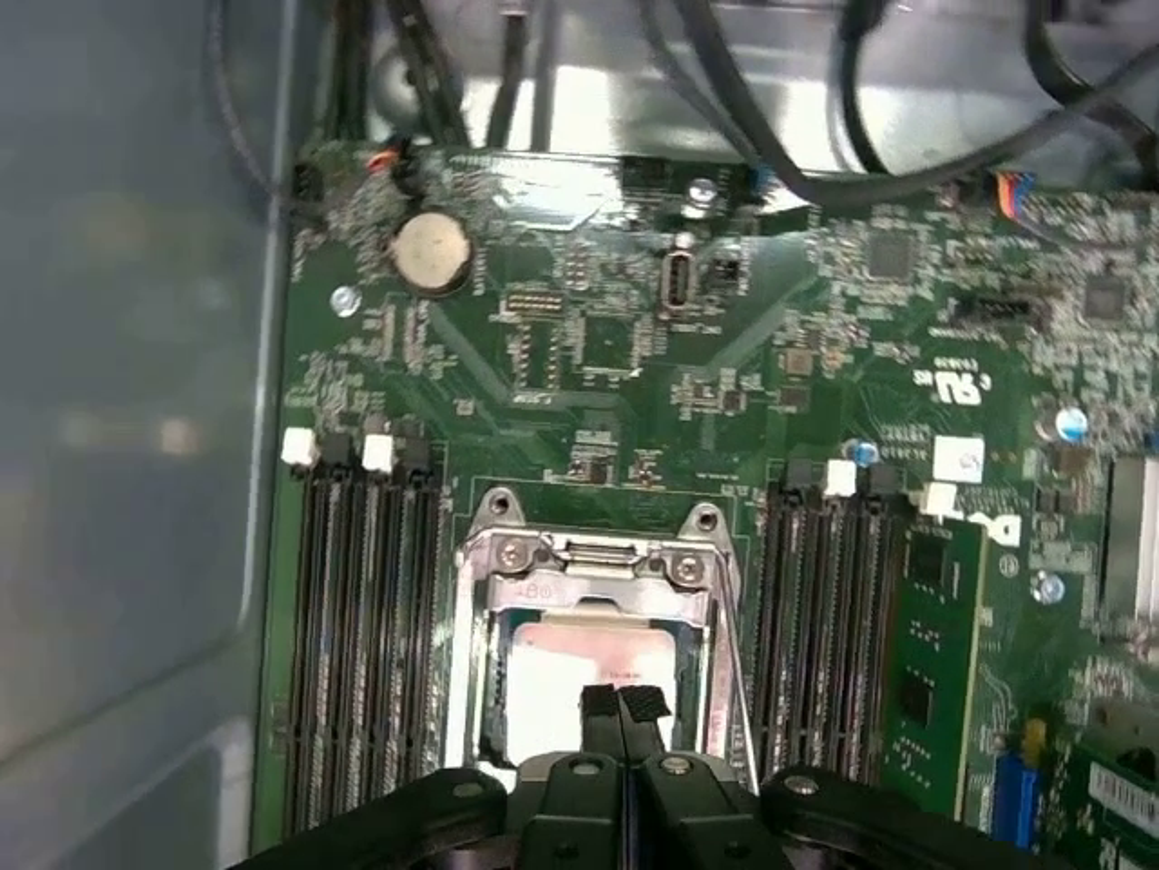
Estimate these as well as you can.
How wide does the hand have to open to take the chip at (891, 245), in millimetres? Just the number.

13

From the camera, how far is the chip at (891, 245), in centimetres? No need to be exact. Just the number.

19

